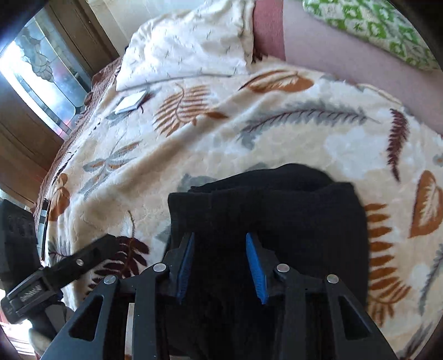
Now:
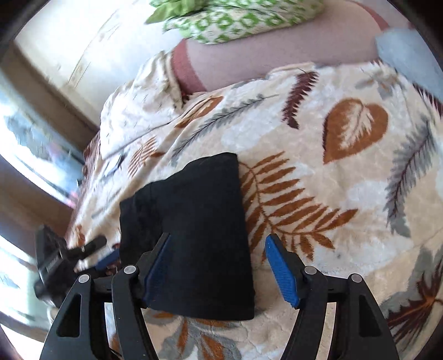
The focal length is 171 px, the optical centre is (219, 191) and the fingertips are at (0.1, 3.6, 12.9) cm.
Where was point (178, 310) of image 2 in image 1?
out of view
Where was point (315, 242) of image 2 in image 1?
[387, 312]
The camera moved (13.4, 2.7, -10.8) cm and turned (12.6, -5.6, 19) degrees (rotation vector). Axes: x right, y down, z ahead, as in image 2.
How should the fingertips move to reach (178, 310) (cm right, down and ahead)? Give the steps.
In image 1: out of view, so can't triangulate
Depth ≈ 14.1 cm
Right of the camera ≈ -4.2 cm
Down from the camera ≈ 12.3 cm
From the fingertips = (right, down, depth) - fingertips = (-4.2, 12.3, 14.1) - (0.1, 3.6, 12.9) = (-4.3, 8.7, 1.2) cm
Would closing now pinch that exact spot? no
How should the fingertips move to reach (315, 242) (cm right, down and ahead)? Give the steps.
In image 1: (387, 312)
Lens distortion: too large to triangulate
Depth ≈ 14.0 cm
Right of the camera ≈ 9.3 cm
Down from the camera ≈ 4.9 cm
From the fingertips = (right, down, depth) - fingertips = (9.3, 4.9, 14.0) - (0.1, 3.6, 12.9) = (9.2, 1.3, 1.1) cm
Would closing now pinch that exact spot? no
